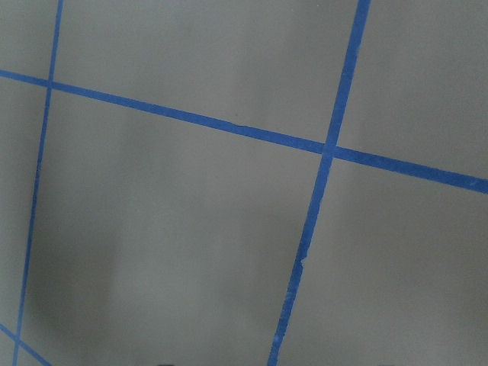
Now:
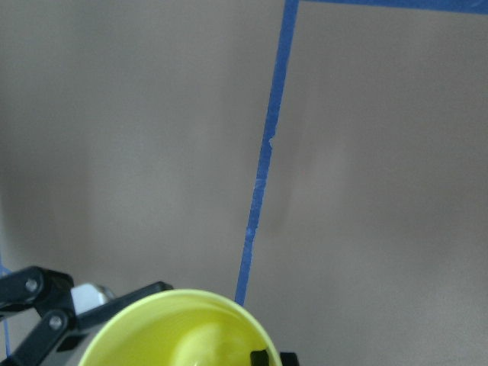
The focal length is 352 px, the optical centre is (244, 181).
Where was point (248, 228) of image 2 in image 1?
[276, 335]
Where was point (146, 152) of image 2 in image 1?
[187, 254]
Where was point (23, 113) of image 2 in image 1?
[75, 203]
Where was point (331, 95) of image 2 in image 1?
[356, 233]
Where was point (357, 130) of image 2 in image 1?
[377, 264]
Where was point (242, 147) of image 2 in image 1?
[277, 263]
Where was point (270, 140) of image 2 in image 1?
[302, 261]
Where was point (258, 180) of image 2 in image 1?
[288, 293]
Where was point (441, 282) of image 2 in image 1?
out of view
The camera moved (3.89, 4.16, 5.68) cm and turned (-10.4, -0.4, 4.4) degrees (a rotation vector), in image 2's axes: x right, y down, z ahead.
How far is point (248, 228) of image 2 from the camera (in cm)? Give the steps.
Match in image 1: (276, 335)
Lens distortion: small
Without the rotation = (276, 335) rotated by (10.4, 0.4, -4.4) degrees = (285, 261)
Shift in x = 285 - 248 = 37 px
Pixels from centre = 285 - 244 = 41 px
Depth = (focal length * move right - pixels from centre * move ahead) / shift = (352 * 3.89 - 41 * 5.68) / 37 = (1369.28 - 232.88) / 37 = 1136.4 / 37 = 30.7 cm
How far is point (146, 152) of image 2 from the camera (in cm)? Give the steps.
Match in image 1: (187, 254)
Lens distortion: small
Without the rotation = (187, 254) rotated by (10.4, 0.4, -4.4) degrees = (194, 193)
Shift in x = 194 - 146 = 48 px
Pixels from centre = 194 - 244 = -50 px
Depth = (focal length * move right - pixels from centre * move ahead) / shift = (352 * 3.89 - (-50) * 5.68) / 48 = (1369.28 - (-284)) / 48 = 1653.28 / 48 = 34.4 cm
